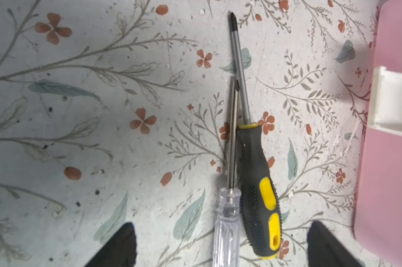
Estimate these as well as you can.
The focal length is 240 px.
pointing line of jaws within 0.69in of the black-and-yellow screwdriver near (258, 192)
nope
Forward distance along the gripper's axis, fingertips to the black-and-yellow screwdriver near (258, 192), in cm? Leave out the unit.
5
